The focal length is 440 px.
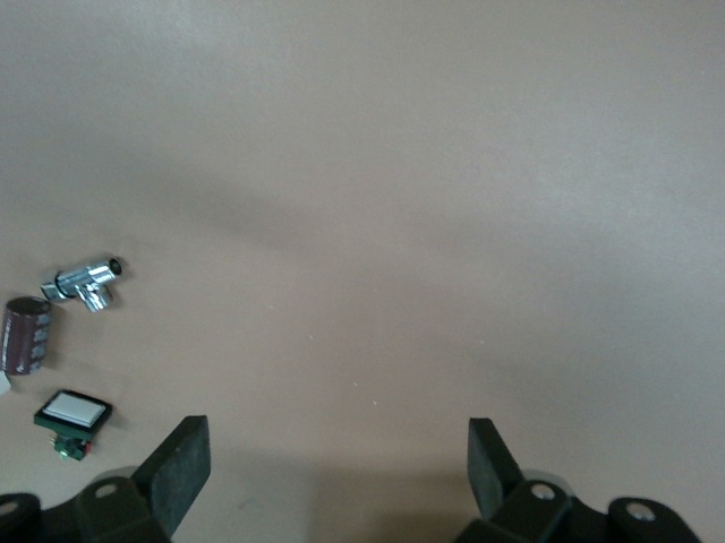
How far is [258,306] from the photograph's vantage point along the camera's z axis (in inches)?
14.51

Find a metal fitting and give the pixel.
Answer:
[84,282]

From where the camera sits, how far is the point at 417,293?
0.363 meters

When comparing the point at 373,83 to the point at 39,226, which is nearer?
the point at 373,83

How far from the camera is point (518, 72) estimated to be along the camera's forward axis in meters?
0.309

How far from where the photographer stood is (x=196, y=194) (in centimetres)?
34.0

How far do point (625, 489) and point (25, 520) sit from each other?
19.31 inches

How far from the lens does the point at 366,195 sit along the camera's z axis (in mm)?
338

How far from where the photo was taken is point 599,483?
0.423 meters

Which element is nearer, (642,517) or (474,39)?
(642,517)

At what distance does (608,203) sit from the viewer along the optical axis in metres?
0.337

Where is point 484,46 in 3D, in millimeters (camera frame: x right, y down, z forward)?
(82, -160, 304)

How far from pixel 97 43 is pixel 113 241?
0.145 metres

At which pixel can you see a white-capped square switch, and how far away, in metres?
[73, 414], 0.378 metres

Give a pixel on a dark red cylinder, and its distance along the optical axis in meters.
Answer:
[24, 335], 0.356 meters

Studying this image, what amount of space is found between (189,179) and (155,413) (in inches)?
8.72

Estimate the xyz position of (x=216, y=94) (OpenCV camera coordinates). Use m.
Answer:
(-0.108, -0.132, 0.317)

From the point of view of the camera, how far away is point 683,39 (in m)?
0.300

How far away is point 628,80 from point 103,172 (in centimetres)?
39.4

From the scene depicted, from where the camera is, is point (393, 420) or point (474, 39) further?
point (393, 420)
